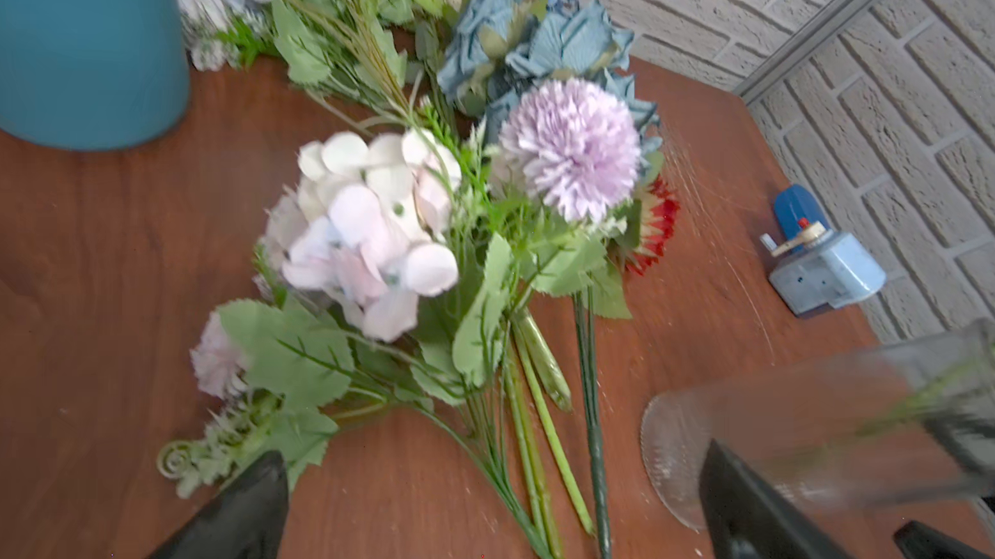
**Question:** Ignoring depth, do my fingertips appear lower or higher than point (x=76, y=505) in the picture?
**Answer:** In the picture, the fingertips appear higher than point (x=76, y=505).

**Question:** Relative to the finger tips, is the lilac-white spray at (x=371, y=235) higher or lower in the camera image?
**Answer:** In the camera image, the lilac-white spray at (x=371, y=235) appears higher than the finger tips.

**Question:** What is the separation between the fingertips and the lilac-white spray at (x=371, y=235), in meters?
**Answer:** I'd put it at 0.090 m.

